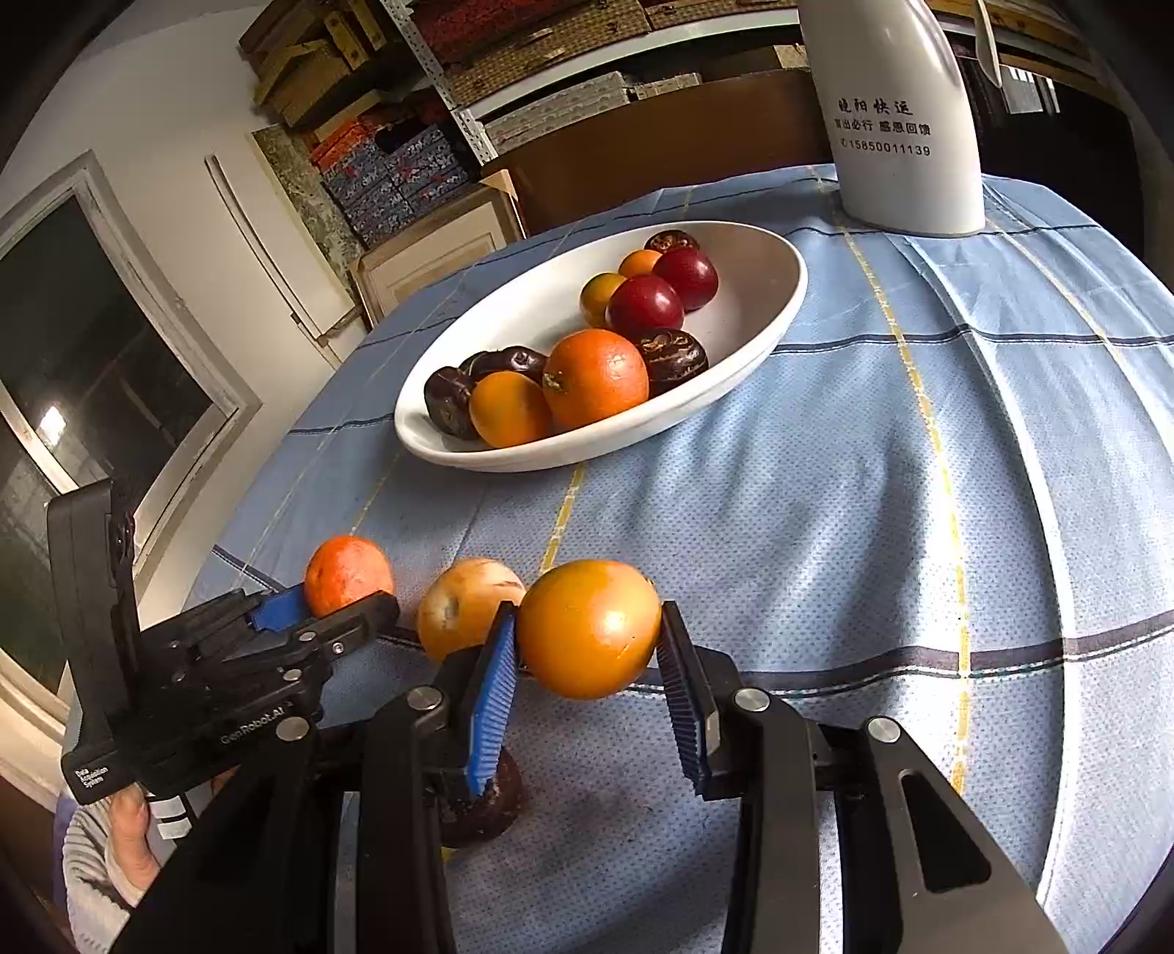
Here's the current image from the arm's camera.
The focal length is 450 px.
The real width of the large pale orange fruit at (588, 621) is roughly 35 millimetres.
The camera sees the white plate at (752, 310) at a depth of 220 millimetres.
The Euclidean distance from the large pale orange fruit at (588, 621) to the white plate at (752, 310) measures 198 millimetres.
